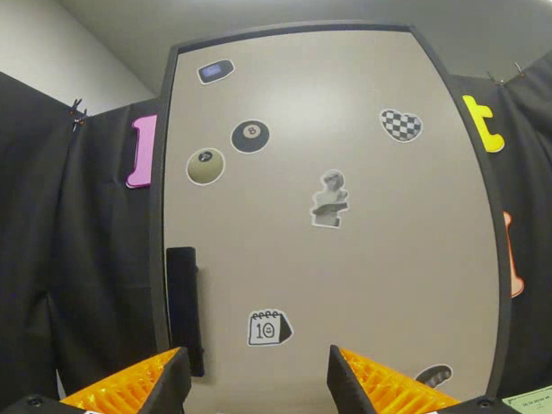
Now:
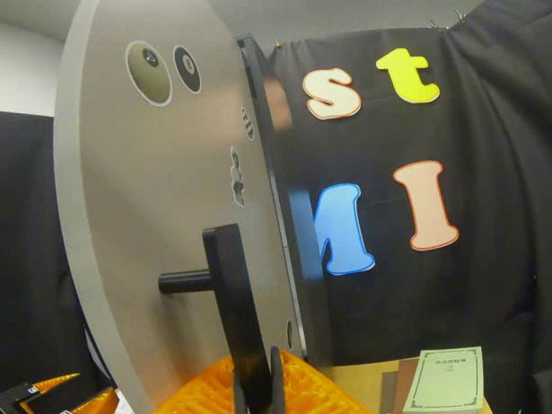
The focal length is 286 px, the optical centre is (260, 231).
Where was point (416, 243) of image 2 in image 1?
hidden
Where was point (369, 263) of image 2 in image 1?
hidden
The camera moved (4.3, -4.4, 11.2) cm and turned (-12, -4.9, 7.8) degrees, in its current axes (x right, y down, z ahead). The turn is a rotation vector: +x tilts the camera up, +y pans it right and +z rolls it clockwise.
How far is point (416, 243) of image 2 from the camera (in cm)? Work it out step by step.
In image 1: hidden, so can't triangulate
Estimated depth: about 77.4 cm
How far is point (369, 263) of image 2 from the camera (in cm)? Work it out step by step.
In image 1: hidden, so can't triangulate
Estimated depth: about 81.6 cm
